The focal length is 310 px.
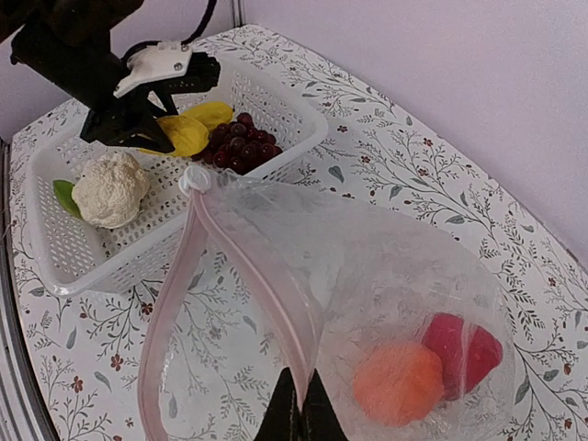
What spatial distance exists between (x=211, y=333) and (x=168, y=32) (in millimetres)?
755

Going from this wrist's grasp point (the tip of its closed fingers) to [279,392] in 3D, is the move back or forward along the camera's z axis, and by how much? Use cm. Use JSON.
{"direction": "back", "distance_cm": 1.8}

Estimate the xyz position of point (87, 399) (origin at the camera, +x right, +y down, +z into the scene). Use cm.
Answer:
(-23.0, 20.1, 25.5)

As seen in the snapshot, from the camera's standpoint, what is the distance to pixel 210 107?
42.8 cm

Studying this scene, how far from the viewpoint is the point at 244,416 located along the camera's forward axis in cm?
26.2

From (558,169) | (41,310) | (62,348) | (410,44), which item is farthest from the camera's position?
(410,44)

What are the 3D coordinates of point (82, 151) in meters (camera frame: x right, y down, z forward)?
(-0.308, -0.098, 0.374)

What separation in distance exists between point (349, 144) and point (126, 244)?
0.352m

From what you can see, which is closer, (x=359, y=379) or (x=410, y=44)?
(x=359, y=379)

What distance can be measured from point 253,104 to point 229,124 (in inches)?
2.13

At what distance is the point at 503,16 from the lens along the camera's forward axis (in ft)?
0.969

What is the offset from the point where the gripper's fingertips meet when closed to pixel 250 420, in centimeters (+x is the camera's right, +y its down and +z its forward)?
(-4.5, 14.4, 16.7)

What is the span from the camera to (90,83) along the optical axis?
8.57 inches

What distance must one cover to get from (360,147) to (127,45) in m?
0.633

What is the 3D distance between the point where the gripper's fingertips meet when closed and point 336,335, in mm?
209

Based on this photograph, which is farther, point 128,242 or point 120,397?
point 128,242

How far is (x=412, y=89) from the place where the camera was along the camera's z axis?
502mm

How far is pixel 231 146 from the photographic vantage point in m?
0.369

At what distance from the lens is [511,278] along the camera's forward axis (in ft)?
1.124

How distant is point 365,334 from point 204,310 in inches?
6.73

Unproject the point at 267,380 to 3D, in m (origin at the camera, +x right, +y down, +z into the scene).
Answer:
(-0.027, 0.161, 0.281)

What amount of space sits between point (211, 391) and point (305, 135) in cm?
30.4

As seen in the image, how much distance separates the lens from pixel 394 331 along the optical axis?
0.929 ft

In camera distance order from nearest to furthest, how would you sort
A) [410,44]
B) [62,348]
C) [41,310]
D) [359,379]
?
[359,379], [62,348], [41,310], [410,44]

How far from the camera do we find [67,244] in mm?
280

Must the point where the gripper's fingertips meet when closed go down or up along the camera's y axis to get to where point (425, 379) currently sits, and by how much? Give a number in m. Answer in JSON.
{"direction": "down", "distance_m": 0.085}
